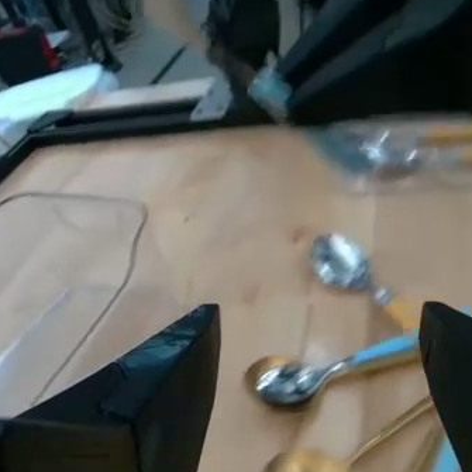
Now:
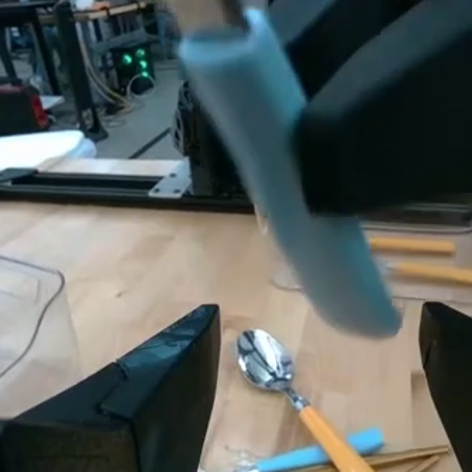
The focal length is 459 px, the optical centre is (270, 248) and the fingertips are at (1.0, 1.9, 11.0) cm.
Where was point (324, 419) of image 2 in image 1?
[411, 309]
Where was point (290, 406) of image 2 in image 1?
[374, 302]
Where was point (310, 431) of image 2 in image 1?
[397, 322]
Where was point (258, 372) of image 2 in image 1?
[338, 274]
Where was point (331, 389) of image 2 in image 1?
[412, 282]
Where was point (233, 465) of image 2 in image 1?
[331, 359]
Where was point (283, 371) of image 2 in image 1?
[363, 270]
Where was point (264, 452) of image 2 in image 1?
[357, 345]
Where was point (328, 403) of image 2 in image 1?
[411, 295]
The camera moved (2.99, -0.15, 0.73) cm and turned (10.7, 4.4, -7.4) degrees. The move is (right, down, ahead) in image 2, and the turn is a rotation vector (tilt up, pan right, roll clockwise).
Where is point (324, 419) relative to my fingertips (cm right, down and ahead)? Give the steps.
In image 1: (411, 309)
Lens distortion: small
Corrected for the turn = (411, 309) rotated by (-10.7, -4.4, 7.4) degrees = (364, 413)
Parallax in x = 364 - 324 = 40 px
Pixels from centre = 364 - 270 = 94 px
Depth = (focal length · move right - pixels from centre · move ahead) / parallax = (459 · 2.99 - 94 · 0.73) / 40 = (1372.41 - 68.62) / 40 = 1303.79 / 40 = 32.6 cm
Right of the camera = (x - centre x) · depth / focal length = (324 - 270) · 32.6 / 459 = 3.8 cm
Down from the camera = (y - centre y) · depth / focal length = (419 - 248) · 32.6 / 459 = 12.1 cm
Offset = (right, down, depth) - fingertips = (3.8, 12.1, 32.6) - (1.0, 1.9, 11.0) = (2.8, 10.2, 21.6) cm
Would closing now pinch that exact spot? no
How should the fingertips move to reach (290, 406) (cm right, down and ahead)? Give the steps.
In image 1: (374, 302)
Lens distortion: small
Corrected for the turn = (374, 302) rotated by (-10.7, -4.4, 7.4) degrees = (328, 402)
Parallax in x = 328 - 290 = 38 px
Pixels from centre = 328 - 270 = 58 px
Depth = (focal length · move right - pixels from centre · move ahead) / parallax = (459 · 2.99 - 58 · 0.73) / 38 = (1372.41 - 42.34) / 38 = 1330.07 / 38 = 35.0 cm
Right of the camera = (x - centre x) · depth / focal length = (290 - 270) · 35.0 / 459 = 1.5 cm
Down from the camera = (y - centre y) · depth / focal length = (406 - 248) · 35.0 / 459 = 12.0 cm
Offset = (right, down, depth) - fingertips = (1.5, 12.0, 35.0) - (1.0, 1.9, 11.0) = (0.5, 10.1, 24.0) cm
Would closing now pinch that exact spot? no
